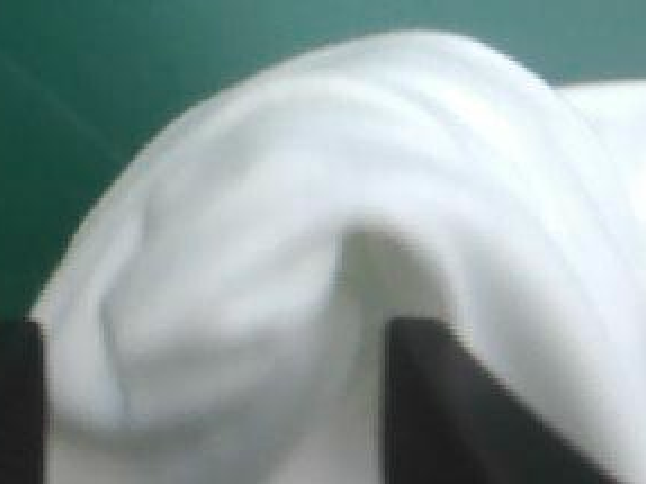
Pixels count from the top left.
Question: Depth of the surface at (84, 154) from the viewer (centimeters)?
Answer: The camera is 22.0 cm from the surface at (84, 154).

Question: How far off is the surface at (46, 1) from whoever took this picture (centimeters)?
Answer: 21.9 cm.

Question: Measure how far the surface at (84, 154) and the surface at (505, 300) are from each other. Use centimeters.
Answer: That's roughly 10.1 cm.

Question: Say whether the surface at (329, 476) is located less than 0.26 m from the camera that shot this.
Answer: Yes

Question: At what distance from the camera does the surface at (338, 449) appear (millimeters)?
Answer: The camera is 177 mm from the surface at (338, 449).

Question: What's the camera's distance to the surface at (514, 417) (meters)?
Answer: Depth: 0.099 m.

